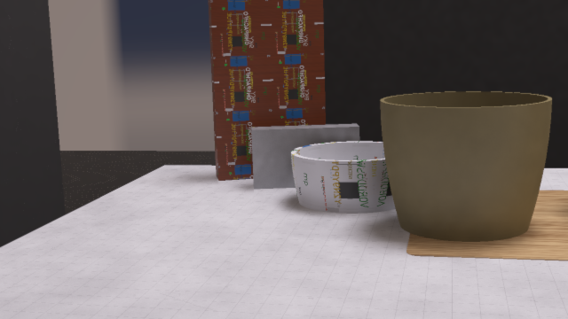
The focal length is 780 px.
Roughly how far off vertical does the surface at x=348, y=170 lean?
3°
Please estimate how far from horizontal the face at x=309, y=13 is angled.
90°
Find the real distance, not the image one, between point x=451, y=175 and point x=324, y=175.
16 cm
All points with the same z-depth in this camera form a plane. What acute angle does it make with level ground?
80°
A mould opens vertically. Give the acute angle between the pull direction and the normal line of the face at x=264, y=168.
90°
